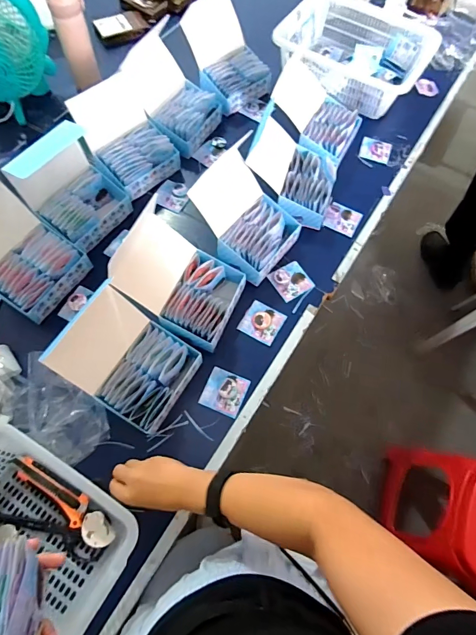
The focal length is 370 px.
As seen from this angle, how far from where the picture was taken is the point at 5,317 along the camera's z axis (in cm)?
68.2

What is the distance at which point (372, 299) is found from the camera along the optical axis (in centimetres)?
152.8

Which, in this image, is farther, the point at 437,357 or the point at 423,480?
the point at 437,357

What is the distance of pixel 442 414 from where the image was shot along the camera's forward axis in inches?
55.69

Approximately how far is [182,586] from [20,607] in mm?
239

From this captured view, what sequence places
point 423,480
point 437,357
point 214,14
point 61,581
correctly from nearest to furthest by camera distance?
point 61,581 < point 214,14 < point 423,480 < point 437,357

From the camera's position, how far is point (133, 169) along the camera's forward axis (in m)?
0.749

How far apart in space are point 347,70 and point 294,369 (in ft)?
3.106

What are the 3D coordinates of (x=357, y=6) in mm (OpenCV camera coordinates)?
(339, -883, 1064)

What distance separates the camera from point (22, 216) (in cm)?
65.6

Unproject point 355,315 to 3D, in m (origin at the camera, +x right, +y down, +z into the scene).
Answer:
(0.469, -0.007, 1.493)

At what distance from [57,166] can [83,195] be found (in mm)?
65

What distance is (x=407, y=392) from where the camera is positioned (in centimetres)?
142.8

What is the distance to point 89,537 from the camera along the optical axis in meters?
0.527

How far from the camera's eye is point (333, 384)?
1.408 meters

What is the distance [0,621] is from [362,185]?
90.6 centimetres

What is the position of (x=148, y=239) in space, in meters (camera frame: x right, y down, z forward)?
(-0.149, -0.130, 0.626)

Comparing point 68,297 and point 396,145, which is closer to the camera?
point 68,297

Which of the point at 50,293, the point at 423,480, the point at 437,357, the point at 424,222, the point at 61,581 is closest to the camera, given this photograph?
the point at 61,581

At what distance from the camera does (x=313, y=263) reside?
2.479 ft

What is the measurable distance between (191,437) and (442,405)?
118.0 centimetres

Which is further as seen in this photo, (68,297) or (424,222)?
(424,222)

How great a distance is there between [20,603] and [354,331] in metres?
1.356
